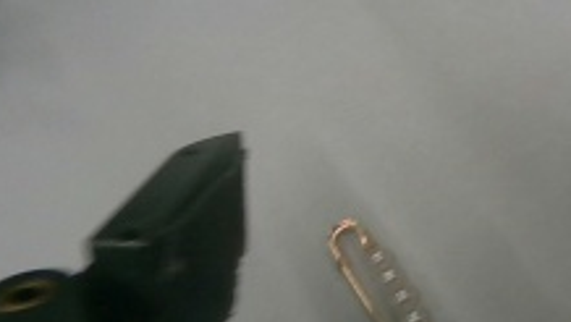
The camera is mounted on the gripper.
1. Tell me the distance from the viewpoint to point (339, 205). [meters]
In this image, the depth of point (339, 205) is roughly 0.148 m.
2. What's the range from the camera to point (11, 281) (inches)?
Point (11, 281) sits 2.9 in from the camera.
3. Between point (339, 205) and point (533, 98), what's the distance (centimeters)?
Straight-line distance, point (339, 205) to point (533, 98): 6.1 cm.
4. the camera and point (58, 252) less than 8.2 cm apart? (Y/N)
N
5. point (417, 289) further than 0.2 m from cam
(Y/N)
N
